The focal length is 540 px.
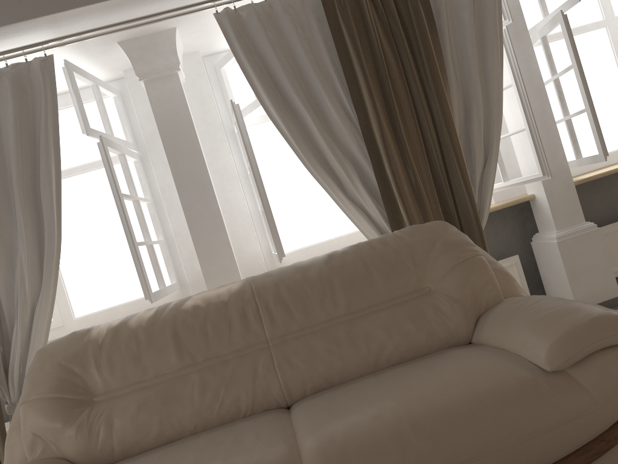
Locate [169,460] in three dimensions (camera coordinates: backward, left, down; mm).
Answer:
(-1591, 415, 679)

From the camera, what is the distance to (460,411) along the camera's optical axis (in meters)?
1.42

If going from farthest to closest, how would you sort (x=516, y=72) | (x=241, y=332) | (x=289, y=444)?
(x=516, y=72), (x=241, y=332), (x=289, y=444)

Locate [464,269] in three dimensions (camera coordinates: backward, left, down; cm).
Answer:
(-199, -58, 14)

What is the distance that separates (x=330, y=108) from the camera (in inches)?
109

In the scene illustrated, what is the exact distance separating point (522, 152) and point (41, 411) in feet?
9.75

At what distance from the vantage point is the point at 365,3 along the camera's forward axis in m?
2.71

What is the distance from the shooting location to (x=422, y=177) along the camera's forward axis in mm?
2768

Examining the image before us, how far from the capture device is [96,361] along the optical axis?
192cm

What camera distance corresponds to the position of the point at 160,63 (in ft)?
9.88

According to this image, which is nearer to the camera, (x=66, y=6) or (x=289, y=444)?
(x=289, y=444)

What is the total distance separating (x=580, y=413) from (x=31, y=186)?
252 cm

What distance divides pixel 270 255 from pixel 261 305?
158 cm

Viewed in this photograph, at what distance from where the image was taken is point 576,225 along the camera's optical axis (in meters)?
3.29

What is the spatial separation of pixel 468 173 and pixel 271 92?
1091 millimetres

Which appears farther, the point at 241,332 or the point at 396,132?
the point at 396,132

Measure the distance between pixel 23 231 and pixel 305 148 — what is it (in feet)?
4.69

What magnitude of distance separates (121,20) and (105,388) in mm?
1838

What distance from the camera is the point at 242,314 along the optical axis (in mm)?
1972

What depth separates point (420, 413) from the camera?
1.44m

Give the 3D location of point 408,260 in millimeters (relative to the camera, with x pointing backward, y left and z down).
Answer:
(-2058, -384, 108)

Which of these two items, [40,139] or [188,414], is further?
[40,139]

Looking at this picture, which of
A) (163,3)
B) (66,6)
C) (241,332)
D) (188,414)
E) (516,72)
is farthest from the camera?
(516,72)
